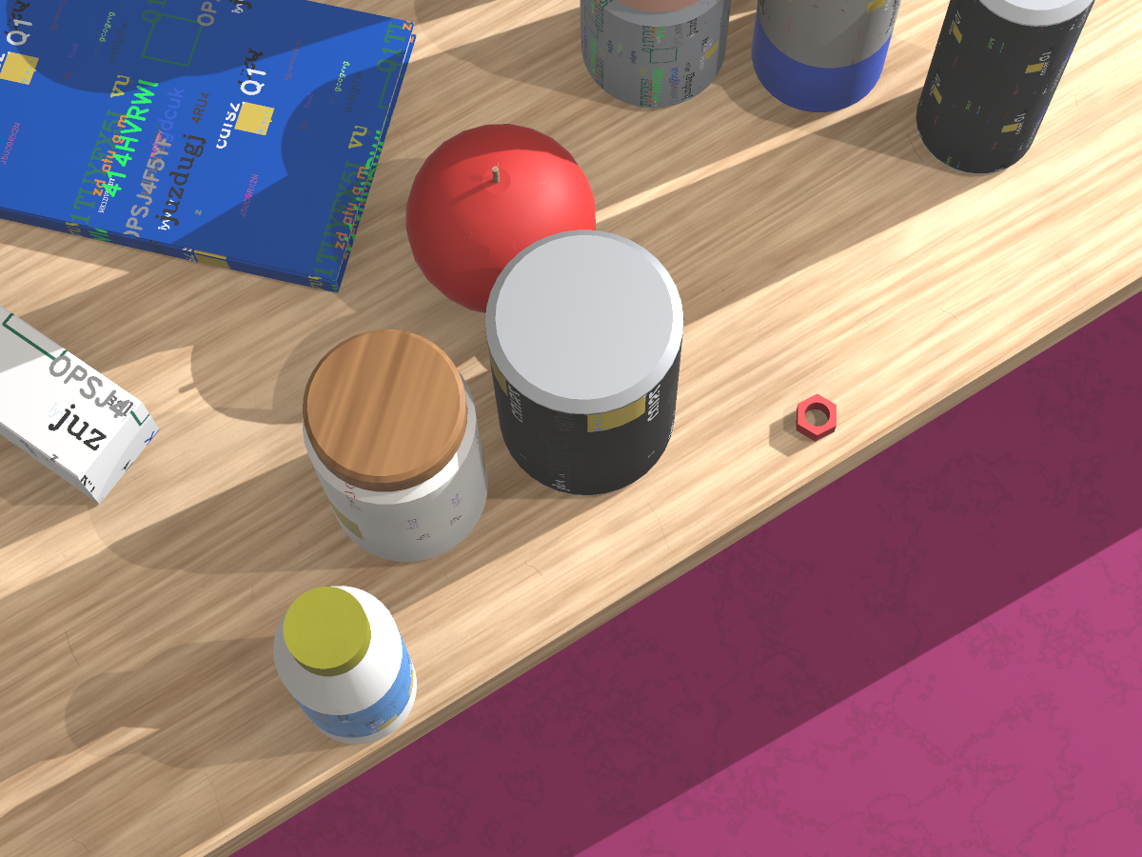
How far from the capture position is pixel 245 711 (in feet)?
2.633

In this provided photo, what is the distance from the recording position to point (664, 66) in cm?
84.7

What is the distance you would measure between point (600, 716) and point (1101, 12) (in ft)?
3.157

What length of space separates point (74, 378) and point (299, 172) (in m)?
0.136

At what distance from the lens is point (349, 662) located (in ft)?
2.318

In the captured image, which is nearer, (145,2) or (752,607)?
(145,2)

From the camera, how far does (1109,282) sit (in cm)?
85.8

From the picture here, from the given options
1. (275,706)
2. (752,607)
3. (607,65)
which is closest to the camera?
(275,706)

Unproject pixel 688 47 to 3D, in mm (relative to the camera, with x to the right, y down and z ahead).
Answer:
(50, -161, 838)

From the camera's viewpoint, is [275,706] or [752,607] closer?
[275,706]

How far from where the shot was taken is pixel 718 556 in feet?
5.825

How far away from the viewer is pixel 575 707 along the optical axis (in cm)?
173.3

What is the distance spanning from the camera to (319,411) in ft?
2.395

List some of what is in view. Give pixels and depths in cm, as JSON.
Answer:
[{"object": "jar", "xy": [396, 445], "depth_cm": 72.5}, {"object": "bottle", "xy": [345, 664], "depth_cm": 70.6}]

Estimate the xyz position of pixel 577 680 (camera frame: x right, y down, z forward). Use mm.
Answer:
(5, 220, 1741)

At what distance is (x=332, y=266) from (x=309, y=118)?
72 mm

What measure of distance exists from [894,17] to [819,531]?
984 millimetres

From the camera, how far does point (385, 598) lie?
817mm
